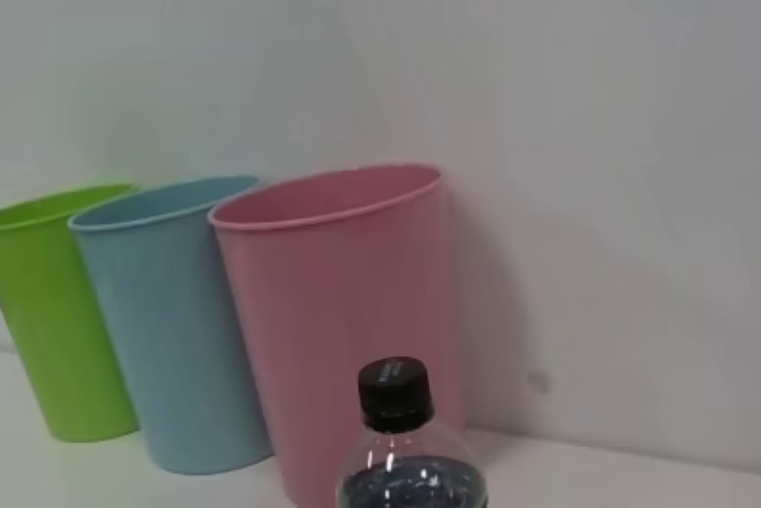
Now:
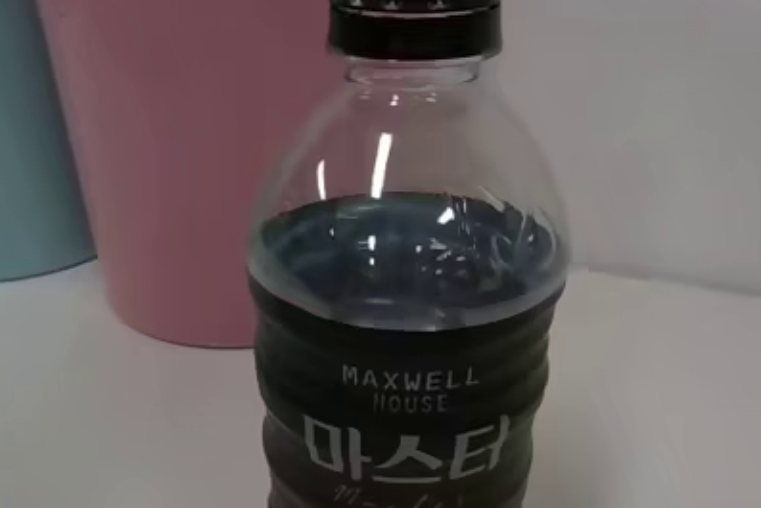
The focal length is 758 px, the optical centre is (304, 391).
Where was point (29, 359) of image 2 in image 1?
out of view
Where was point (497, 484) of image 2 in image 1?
out of view
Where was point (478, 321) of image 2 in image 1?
out of view
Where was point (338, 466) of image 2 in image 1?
out of view
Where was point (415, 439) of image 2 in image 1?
out of view
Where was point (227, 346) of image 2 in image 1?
out of view
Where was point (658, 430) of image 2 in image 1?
out of view
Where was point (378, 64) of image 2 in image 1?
[379, 427]
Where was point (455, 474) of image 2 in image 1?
out of view
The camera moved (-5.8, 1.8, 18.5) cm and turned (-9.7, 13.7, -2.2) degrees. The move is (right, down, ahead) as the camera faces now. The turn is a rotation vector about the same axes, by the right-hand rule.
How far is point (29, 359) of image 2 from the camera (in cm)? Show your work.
Same point in image 1: out of view, so can't triangulate
Depth by eye ≈ 35.5 cm
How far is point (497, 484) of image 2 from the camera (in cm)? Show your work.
Same point in image 1: out of view, so can't triangulate
Depth by eye ≈ 17.0 cm
